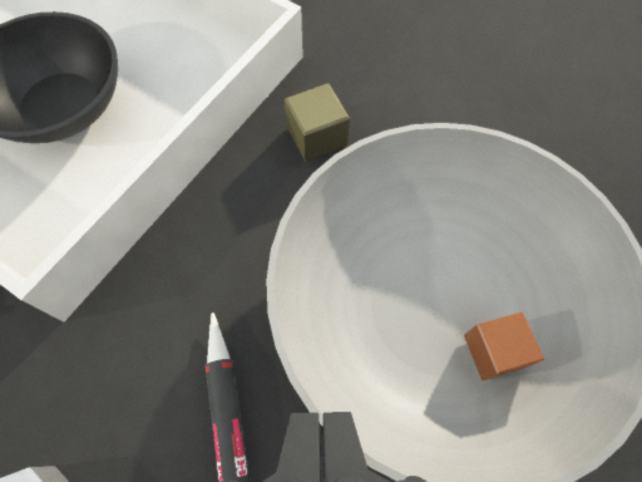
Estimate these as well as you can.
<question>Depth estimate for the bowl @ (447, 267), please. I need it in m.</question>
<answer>Approximately 0.244 m</answer>
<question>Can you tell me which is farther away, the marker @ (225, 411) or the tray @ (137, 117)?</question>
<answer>The tray</answer>
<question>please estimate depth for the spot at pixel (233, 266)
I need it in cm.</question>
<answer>Approximately 24.7 cm</answer>
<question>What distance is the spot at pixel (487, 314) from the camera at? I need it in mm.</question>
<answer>Approximately 234 mm</answer>
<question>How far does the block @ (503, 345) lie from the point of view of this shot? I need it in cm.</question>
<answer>Approximately 20.4 cm</answer>
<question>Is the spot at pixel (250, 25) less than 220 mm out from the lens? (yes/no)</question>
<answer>No</answer>
